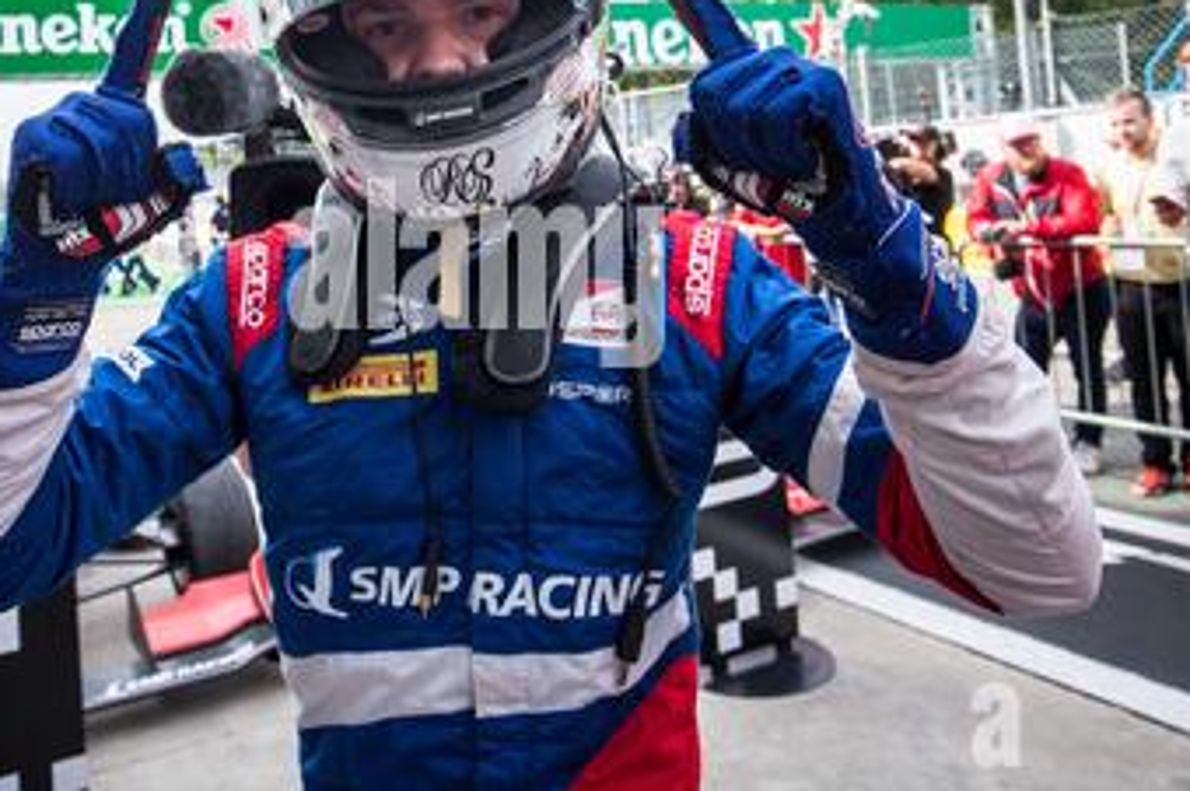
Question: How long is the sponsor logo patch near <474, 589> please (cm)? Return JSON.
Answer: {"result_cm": 27}

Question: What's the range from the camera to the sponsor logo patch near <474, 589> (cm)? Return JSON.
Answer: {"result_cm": 108}

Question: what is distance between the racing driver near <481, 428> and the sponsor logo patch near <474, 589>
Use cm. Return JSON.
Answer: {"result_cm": 11}

